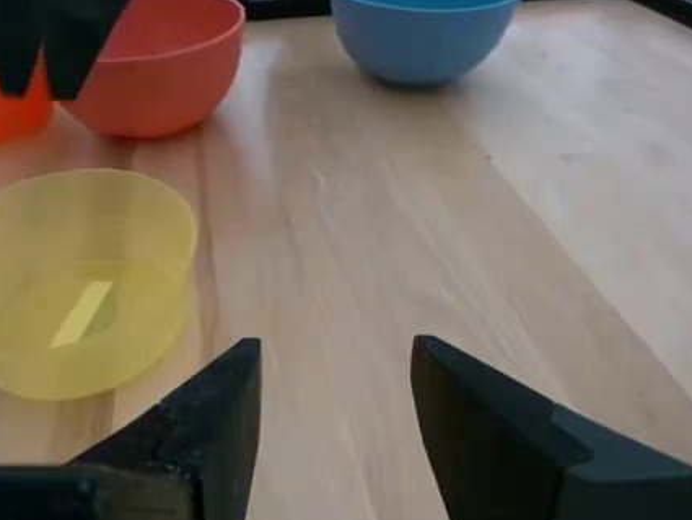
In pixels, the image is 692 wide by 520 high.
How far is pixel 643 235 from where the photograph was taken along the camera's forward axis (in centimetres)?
30.8

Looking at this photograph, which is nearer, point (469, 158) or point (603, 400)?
point (603, 400)

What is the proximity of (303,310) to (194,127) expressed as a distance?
0.640 ft

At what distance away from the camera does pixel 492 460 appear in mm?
75

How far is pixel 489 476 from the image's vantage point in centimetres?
7.6

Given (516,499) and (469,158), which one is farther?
(469,158)

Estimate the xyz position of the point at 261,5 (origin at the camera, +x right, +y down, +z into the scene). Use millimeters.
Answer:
(-89, -264, 542)

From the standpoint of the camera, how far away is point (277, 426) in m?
0.20

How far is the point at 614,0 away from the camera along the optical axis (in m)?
0.62

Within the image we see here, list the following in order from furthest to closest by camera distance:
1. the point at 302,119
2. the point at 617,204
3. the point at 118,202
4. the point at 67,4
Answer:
the point at 302,119 > the point at 617,204 > the point at 118,202 > the point at 67,4

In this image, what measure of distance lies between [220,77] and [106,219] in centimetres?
13.2

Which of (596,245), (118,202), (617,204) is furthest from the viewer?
(617,204)

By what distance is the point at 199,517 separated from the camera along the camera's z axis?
5.8 centimetres

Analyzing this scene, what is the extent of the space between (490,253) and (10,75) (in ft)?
0.83

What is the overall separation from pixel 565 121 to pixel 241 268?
10.72 inches

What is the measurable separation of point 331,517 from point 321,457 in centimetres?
2.2

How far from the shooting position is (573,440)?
0.218ft

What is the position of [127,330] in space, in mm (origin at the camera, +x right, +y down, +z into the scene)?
(-86, 28, 198)

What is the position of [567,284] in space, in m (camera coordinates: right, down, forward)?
(0.108, 0.012, 0.275)

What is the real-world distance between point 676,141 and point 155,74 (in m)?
0.35

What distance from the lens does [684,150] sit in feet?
1.24

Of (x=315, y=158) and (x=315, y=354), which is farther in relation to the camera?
(x=315, y=158)

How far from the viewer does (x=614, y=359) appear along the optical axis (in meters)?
0.24
